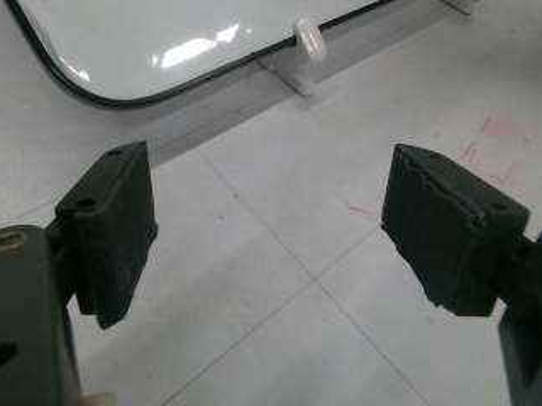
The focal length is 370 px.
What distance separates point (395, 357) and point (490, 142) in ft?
0.454

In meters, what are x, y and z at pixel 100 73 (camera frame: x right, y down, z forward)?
(-0.065, -0.049, 0.135)

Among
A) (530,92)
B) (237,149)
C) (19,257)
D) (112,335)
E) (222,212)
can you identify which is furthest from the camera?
(530,92)

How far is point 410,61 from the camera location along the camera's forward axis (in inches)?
9.45

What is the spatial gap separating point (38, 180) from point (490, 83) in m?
0.263

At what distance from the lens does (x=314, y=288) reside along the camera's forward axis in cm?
14.6

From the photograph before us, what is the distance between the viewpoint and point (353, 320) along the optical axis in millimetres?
141

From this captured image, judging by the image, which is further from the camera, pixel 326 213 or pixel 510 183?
pixel 510 183

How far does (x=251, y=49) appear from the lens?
0.170 metres

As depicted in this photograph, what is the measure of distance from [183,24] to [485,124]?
17.5cm

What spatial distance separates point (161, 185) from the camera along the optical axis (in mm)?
160

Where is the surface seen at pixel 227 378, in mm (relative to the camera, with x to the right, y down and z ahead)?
(-15, 59, 122)

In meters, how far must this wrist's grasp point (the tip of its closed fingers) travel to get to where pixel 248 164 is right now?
0.068

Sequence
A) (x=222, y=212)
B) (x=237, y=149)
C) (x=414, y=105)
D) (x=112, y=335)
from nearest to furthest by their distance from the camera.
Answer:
(x=112, y=335), (x=222, y=212), (x=237, y=149), (x=414, y=105)

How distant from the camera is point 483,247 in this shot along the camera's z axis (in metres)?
0.079

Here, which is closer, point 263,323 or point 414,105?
point 263,323

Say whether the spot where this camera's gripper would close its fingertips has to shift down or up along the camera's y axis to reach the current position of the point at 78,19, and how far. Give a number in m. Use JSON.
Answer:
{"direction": "up", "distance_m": 0.063}

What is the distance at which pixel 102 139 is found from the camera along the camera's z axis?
0.555ft

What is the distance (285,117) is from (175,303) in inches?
4.39

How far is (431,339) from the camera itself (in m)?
0.142

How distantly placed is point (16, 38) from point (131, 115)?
0.092 m

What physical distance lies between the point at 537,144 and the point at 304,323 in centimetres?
17.7

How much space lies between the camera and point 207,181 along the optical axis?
165mm

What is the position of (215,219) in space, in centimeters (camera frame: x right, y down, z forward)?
(-2.4, 0.7, 15.5)

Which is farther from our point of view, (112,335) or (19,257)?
(112,335)

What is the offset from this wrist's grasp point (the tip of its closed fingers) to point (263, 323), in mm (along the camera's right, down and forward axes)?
(-1, 49, 27)

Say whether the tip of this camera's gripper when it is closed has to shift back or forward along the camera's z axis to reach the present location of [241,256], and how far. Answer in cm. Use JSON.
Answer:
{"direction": "forward", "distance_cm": 4.0}
